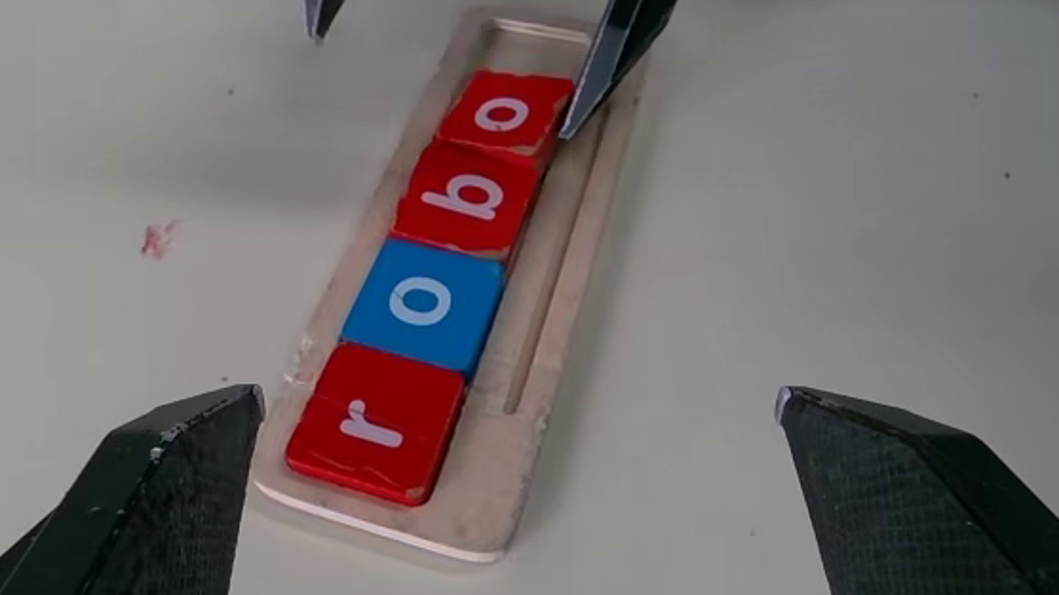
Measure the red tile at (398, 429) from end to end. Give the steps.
Real size ~ 3.1 cm
Endpoints: (311, 402), (447, 444)
Size in the image = sqrt((447 - 311)**2 + (444 - 402)**2) = 142 px
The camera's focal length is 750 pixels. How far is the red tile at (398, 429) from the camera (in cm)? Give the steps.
Depth = focal length * real size / size in the image = 750 * 3.1 / 142 = 16.4 cm
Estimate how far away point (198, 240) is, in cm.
19.6
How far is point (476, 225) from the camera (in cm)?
18.6
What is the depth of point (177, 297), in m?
0.19
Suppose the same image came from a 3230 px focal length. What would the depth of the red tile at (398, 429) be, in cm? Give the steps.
Depth = focal length * real size / size in the image = 3230 * 3.1 / 142 = 70.5 cm
